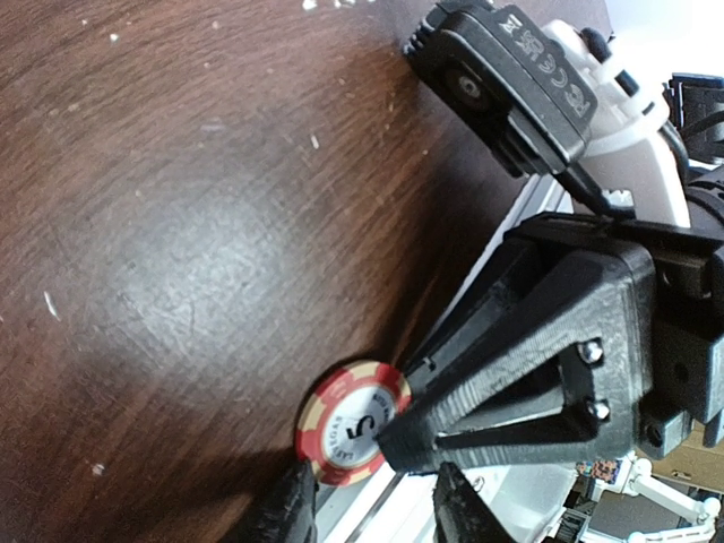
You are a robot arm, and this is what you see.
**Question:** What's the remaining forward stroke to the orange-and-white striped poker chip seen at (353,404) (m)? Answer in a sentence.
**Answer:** In the pointing direction, the distance still to close between the jaws and the orange-and-white striped poker chip seen at (353,404) is 0.015 m.

